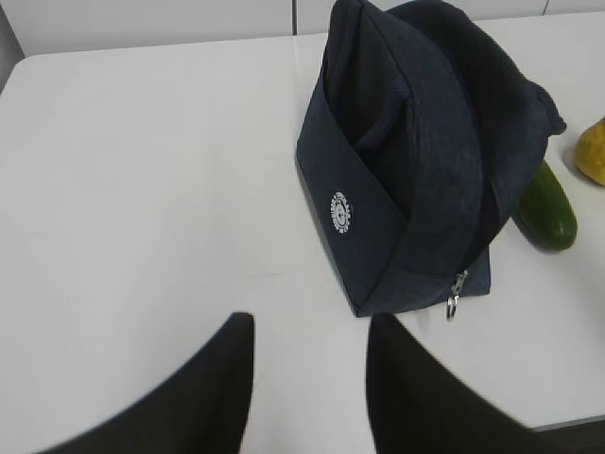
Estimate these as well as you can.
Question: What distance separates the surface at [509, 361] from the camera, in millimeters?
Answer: Somewhere near 358 millimeters.

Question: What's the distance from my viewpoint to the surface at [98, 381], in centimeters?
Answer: Its depth is about 34.9 centimeters.

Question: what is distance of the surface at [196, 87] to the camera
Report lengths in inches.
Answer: Its depth is about 23.6 inches.

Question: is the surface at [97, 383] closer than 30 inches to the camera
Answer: yes

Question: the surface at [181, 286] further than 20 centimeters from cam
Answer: yes

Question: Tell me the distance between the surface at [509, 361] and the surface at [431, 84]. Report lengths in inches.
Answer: Best guess: 8.7 inches.

